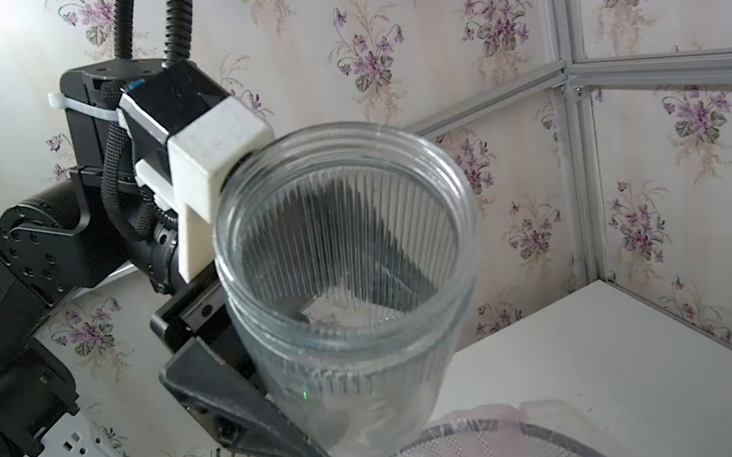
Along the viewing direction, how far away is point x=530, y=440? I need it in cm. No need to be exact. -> 32 cm.
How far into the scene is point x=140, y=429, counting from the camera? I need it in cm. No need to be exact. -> 74 cm.
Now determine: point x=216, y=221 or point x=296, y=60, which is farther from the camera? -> Point x=296, y=60.
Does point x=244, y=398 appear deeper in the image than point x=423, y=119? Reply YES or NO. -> NO.
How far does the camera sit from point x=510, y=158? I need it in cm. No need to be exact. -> 81 cm.
